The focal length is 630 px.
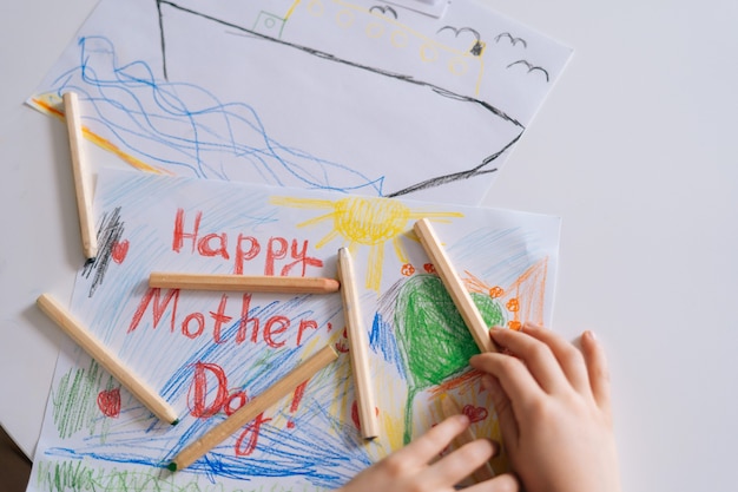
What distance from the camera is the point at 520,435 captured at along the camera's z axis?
0.53 meters

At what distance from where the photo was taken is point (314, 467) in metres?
0.53

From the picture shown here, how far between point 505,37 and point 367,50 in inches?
5.6

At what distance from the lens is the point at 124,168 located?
0.58 metres

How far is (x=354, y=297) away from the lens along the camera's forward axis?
56cm

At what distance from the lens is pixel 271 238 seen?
57cm

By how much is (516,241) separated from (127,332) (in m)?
0.36

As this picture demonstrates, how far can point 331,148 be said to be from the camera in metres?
0.59

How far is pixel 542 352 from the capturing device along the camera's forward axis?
1.77 ft

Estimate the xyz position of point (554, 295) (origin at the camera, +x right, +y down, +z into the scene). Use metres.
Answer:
(0.17, 0.05, 0.58)

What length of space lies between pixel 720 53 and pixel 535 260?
1.03 feet

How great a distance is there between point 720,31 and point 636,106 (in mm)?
140

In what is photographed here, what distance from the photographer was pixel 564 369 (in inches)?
21.6

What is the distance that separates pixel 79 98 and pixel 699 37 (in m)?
0.63

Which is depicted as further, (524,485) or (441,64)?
(441,64)

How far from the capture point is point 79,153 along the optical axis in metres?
0.57

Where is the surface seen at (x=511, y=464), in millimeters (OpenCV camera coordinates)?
(121, 186, 538)

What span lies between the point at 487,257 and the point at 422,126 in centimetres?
14

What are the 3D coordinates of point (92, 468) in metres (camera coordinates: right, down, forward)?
(-0.23, 0.18, 0.52)
